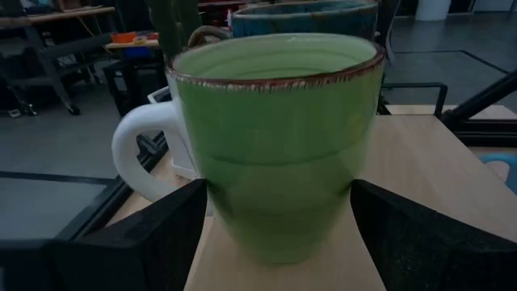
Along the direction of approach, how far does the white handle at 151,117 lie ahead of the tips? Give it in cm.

I'd say 1.1cm.

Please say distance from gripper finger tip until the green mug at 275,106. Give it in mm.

I estimate 44mm.

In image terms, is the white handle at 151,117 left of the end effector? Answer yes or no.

Yes

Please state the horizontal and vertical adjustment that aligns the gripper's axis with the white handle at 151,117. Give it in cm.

Go 5.6cm left and 3.0cm up.

